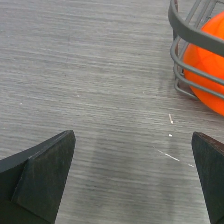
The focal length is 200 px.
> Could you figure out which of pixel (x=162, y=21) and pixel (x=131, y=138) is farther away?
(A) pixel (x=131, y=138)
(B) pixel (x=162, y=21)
B
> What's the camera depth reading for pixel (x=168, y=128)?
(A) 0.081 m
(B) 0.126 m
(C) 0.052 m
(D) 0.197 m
D
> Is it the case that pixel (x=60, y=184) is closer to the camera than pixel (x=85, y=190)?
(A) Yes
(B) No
A
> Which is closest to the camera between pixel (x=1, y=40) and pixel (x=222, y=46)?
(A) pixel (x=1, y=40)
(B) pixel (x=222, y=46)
B
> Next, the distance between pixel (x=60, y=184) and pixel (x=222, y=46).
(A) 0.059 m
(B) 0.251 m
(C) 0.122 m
C
